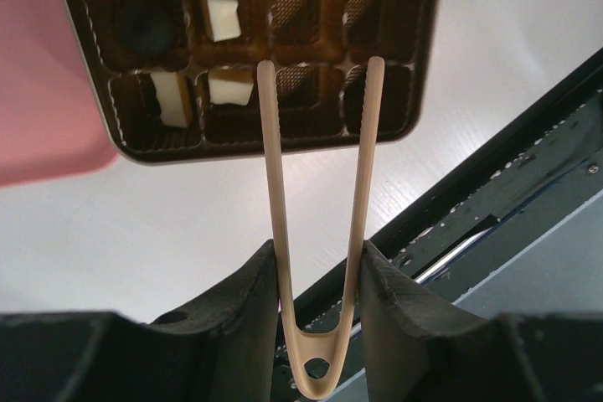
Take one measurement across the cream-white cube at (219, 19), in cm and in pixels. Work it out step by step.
Actual size ≈ 1.7 cm
Edge pixels: (206, 21), (238, 17)
Size in the image = √((238 − 206)² + (21 − 17)²) = 32 px
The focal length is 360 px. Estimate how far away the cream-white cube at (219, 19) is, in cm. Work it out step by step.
Distance from the camera = focal length × actual size / size in the image = 360 × 1.7 / 32 = 19.1 cm
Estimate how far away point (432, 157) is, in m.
0.317
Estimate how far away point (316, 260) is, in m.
0.347
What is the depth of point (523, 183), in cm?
35.8
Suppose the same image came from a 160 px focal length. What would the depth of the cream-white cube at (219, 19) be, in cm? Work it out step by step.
Distance from the camera = focal length × actual size / size in the image = 160 × 1.7 / 32 = 8.5 cm
